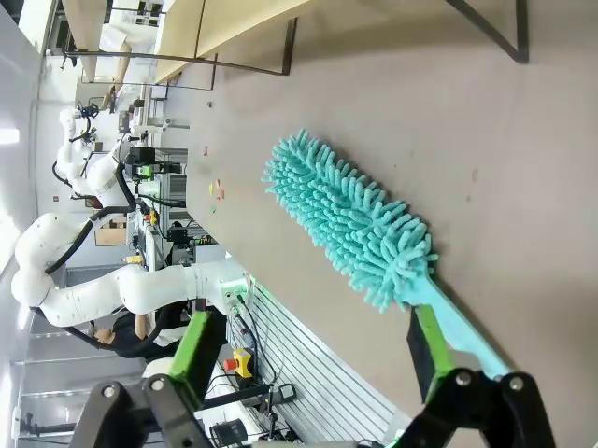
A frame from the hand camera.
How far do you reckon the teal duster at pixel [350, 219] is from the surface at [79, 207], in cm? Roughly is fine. 642 cm
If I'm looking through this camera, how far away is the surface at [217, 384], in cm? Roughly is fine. 106 cm
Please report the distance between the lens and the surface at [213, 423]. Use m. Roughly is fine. 1.06 m
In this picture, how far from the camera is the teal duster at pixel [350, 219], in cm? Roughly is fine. 38 cm
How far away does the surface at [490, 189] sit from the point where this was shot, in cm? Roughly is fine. 27 cm
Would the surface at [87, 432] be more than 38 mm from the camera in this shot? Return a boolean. true
